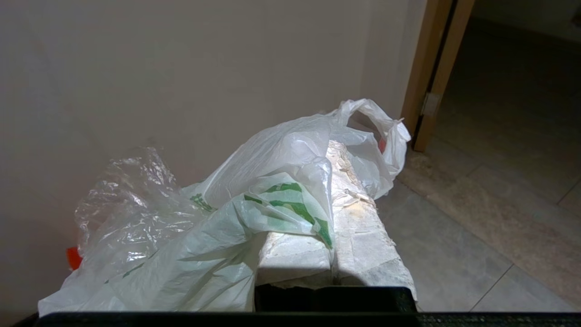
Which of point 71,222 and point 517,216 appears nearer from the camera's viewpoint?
point 71,222

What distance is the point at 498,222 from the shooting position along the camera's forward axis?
107.3 cm

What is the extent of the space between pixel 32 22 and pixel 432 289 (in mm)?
1191

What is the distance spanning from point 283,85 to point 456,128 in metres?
1.010

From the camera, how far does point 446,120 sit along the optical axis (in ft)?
5.064

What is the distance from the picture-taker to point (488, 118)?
153.5 centimetres

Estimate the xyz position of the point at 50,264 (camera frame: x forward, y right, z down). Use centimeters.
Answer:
(83.7, -69.1, 28.6)

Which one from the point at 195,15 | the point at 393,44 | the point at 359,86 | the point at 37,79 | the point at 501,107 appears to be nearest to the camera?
the point at 37,79

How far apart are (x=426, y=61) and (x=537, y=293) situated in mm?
836

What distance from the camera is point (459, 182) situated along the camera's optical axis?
4.018 feet

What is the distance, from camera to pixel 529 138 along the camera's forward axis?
1.400 meters

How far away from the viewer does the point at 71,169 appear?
72.6cm

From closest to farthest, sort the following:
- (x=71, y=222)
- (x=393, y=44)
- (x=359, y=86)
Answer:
(x=71, y=222)
(x=393, y=44)
(x=359, y=86)

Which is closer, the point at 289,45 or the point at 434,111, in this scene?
the point at 289,45

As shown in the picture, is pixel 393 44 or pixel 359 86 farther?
pixel 359 86

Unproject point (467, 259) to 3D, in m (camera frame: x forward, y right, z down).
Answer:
(0.974, 0.590, 0.316)

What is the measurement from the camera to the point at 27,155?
65.5 centimetres

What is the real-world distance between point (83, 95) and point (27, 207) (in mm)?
323

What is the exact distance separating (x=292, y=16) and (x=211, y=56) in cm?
27.5

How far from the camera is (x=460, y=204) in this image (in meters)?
1.142

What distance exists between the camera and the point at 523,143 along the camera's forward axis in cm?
137.5

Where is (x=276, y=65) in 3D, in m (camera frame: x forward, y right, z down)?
(0.918, -0.048, -0.311)

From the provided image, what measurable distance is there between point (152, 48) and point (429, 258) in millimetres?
1031
